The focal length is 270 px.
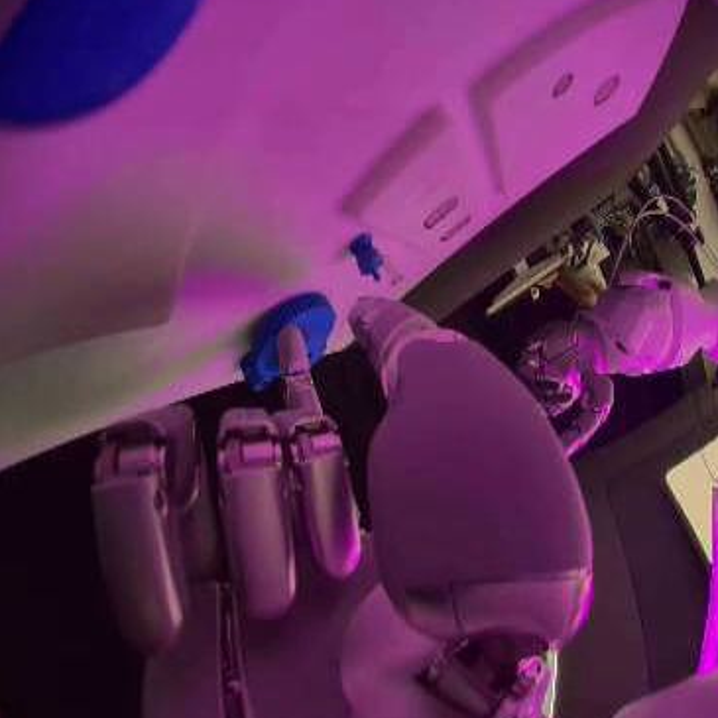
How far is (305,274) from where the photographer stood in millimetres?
144

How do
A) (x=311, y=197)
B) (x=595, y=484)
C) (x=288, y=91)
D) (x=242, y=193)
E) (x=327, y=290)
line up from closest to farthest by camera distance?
(x=288, y=91) → (x=242, y=193) → (x=311, y=197) → (x=327, y=290) → (x=595, y=484)

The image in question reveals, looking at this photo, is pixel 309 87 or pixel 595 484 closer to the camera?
pixel 309 87

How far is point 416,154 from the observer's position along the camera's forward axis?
0.09 m

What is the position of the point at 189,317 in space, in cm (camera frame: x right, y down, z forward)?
(-8.0, -1.7, 11.1)

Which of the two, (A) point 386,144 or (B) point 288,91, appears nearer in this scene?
(B) point 288,91

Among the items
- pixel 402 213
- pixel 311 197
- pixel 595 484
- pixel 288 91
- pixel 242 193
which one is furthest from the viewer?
pixel 595 484

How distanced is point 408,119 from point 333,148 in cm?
3.0

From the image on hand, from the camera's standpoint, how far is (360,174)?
98mm

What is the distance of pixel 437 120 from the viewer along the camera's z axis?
85mm

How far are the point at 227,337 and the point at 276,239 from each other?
68 mm

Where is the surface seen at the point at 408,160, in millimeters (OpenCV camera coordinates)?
(19, -63, 94)

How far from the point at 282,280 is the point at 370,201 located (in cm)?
5.7

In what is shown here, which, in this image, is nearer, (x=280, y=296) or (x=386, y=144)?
(x=386, y=144)

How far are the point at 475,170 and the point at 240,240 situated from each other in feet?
0.39

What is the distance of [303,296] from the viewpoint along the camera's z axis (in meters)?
0.16

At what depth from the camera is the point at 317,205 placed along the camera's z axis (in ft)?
0.33

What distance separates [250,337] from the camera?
16.8 centimetres

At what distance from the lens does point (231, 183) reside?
2.76 inches

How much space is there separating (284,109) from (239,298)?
8.2cm

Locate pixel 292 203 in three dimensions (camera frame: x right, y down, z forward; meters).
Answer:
(-0.025, -0.047, 0.093)

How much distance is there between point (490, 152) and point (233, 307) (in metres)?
0.15

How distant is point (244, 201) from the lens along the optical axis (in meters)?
0.08
